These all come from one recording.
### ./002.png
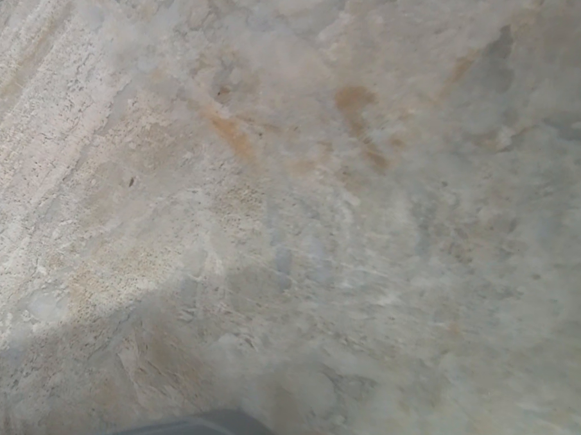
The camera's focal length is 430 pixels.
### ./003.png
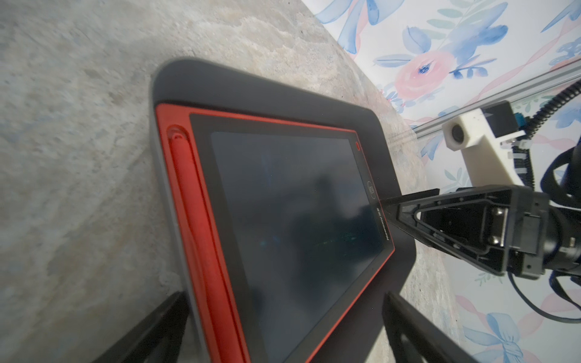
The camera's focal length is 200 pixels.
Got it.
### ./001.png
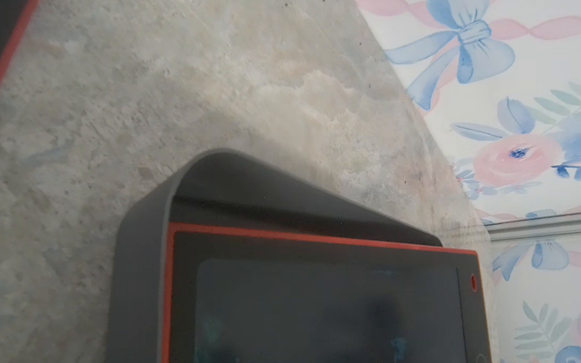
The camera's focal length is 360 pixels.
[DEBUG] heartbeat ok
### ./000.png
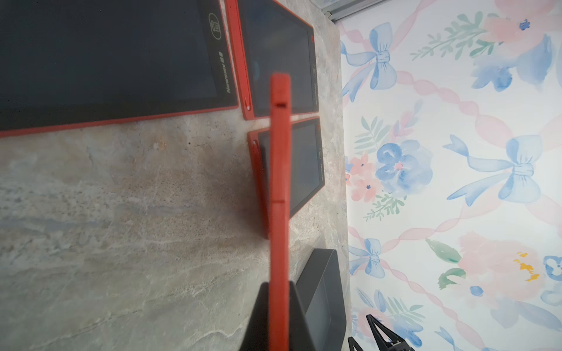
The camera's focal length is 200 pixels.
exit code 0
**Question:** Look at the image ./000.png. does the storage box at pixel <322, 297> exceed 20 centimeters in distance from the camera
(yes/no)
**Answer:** yes

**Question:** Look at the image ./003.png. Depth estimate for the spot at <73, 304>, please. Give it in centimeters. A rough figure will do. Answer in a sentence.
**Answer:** The depth is 8 centimeters.

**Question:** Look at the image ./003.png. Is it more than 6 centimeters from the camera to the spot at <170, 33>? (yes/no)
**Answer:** yes

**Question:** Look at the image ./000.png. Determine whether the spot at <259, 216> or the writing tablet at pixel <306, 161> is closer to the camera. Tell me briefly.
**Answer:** The spot at <259, 216>, I think.

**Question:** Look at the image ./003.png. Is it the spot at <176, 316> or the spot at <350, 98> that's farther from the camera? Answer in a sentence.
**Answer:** The spot at <350, 98> is further away.

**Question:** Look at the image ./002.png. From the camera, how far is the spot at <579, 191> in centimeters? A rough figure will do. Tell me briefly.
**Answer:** Somewhere near 15 centimeters.

